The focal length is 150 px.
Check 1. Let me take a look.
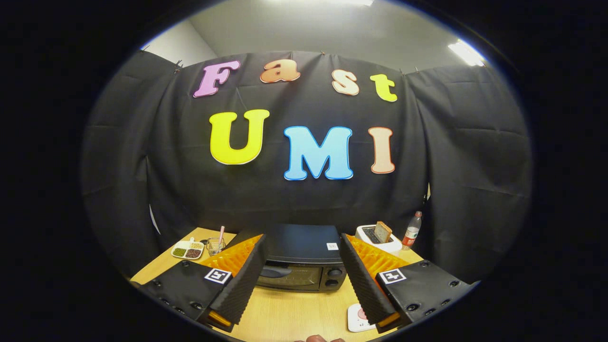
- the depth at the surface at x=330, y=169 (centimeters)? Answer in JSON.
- {"answer_cm": 75.6}
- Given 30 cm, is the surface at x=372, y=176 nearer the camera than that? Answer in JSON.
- {"answer": false}
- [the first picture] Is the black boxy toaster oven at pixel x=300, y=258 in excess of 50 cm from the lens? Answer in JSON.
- {"answer": false}
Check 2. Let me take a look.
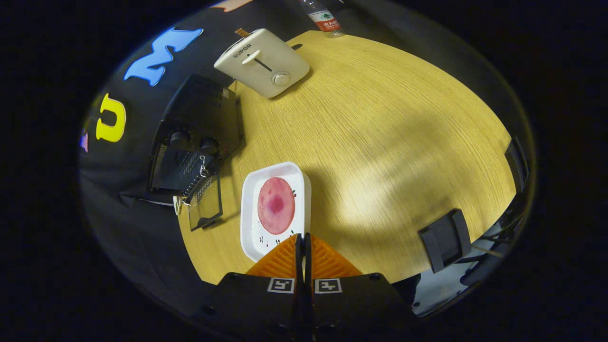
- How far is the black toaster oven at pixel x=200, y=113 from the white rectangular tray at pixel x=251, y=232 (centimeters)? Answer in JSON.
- {"answer_cm": 27.1}
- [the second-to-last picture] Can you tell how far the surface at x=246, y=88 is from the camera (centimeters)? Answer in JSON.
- {"answer_cm": 65.6}
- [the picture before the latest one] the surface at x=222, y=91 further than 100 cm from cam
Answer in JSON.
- {"answer": false}
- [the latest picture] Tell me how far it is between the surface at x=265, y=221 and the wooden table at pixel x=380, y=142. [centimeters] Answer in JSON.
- {"answer_cm": 18.8}
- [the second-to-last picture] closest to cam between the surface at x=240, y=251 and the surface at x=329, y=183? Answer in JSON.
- {"answer": "surface at x=240, y=251"}
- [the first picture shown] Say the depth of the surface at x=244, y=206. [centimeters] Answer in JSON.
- {"answer_cm": 68.3}
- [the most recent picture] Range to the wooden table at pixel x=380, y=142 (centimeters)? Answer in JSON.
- {"answer_cm": 16.6}
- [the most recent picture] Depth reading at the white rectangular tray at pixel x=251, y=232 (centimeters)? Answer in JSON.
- {"answer_cm": 20.4}
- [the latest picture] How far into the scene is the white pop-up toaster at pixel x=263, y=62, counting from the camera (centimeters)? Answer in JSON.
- {"answer_cm": 18.5}
